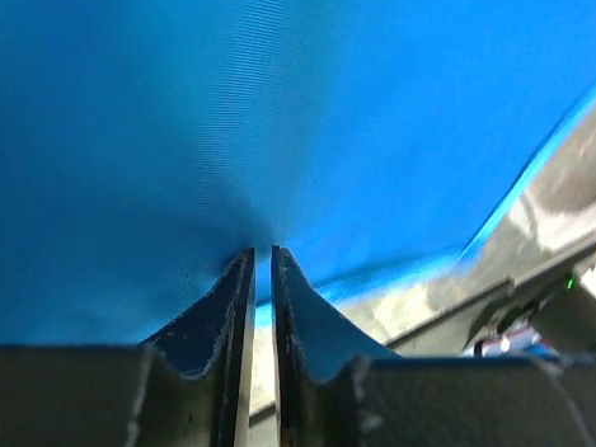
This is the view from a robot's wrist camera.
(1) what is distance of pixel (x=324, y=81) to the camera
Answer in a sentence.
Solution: Pixel (x=324, y=81) appears at a camera distance of 5.1 inches.
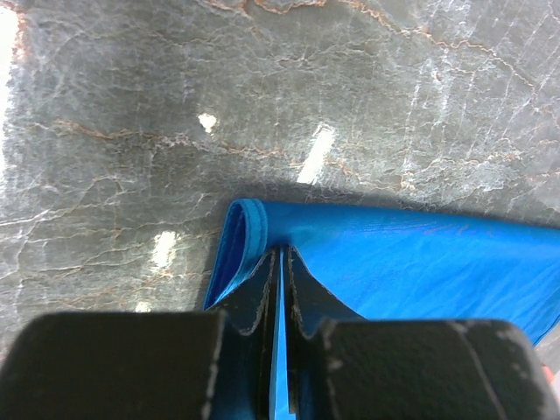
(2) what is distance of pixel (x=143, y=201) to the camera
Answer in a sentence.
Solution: Pixel (x=143, y=201) appears at a camera distance of 5.0 inches.
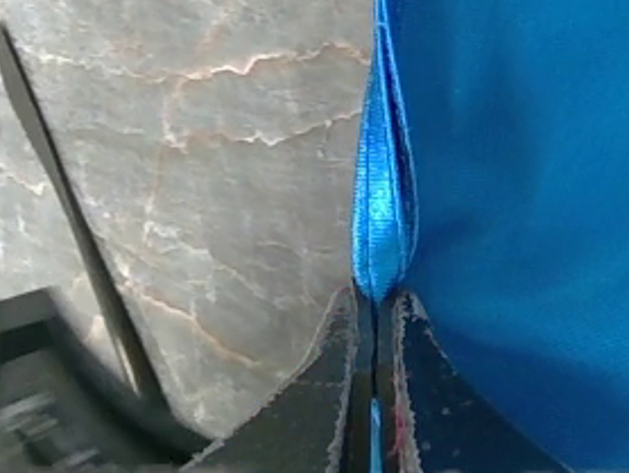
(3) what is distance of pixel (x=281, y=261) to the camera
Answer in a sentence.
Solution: Pixel (x=281, y=261) appears at a camera distance of 10.5 inches.
